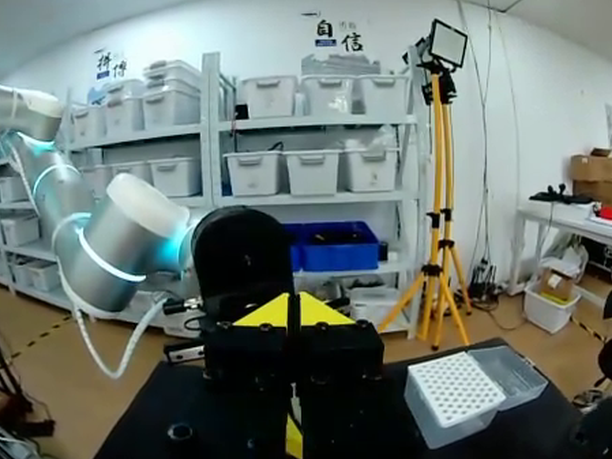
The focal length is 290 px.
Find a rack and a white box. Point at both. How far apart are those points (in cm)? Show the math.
Rack: at (216, 134), depth ≈ 153.4 cm
White box: at (252, 168), depth ≈ 148.4 cm
Difference in the image plane ≈ 29.6 cm
Depth difference = 153.4 − 148.4 = 5.0 cm
Distance = √(difference in the image plane² + depth difference²) = √(29.6² + 5.0²) = 30.0 cm
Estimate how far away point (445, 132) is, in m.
1.612
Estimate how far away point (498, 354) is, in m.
0.350
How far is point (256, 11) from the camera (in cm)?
197.1
